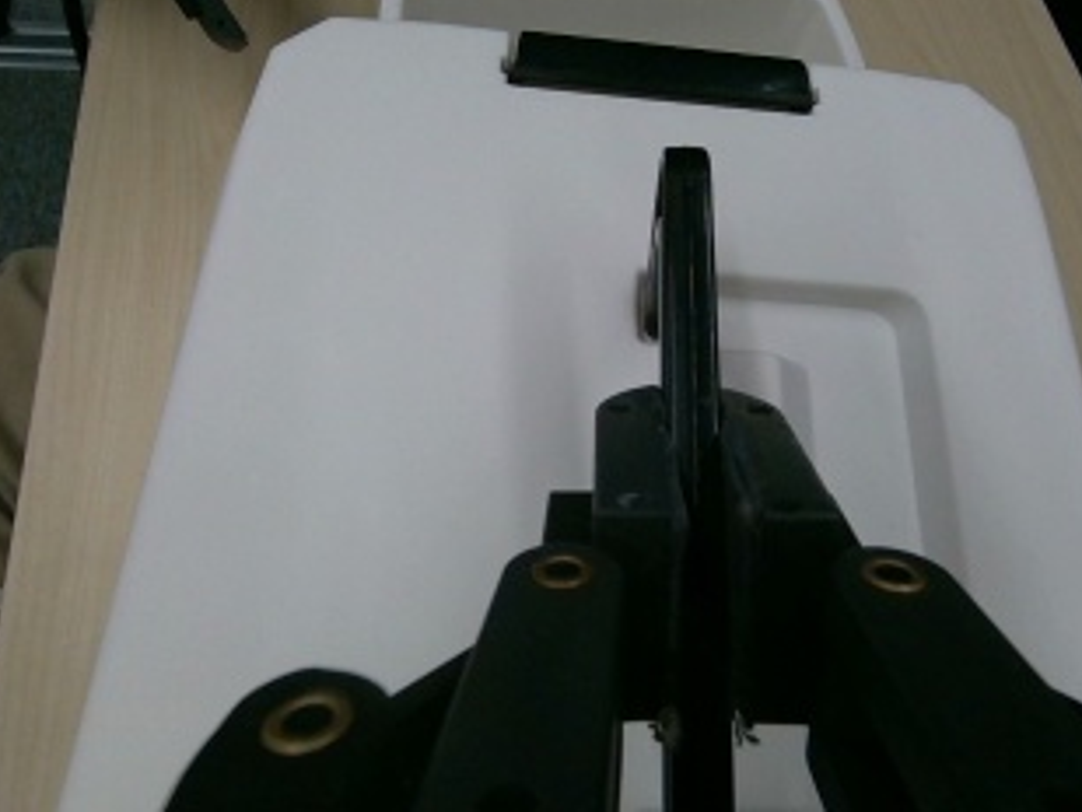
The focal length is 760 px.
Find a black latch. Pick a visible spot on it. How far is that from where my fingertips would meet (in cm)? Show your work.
Where the fingertips would meet: at (665, 436), depth ~ 11.2 cm
Black latch: at (663, 71), depth ~ 16.5 cm
Forward = object depth - fingertip depth = 16.5 - 11.2 = 5.3 cm
Right of the fingertips ~ 0.4 cm
Down from the fingertips ~ -7.6 cm
Total distance = sqrt(forward**2 + right**2 + down**2) = sqrt(5.3**2 + 0.4**2 + (-7.6)**2) = 9.3 cm
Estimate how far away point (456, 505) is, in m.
0.11
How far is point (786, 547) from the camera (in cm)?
7.3
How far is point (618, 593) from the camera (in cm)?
6.6
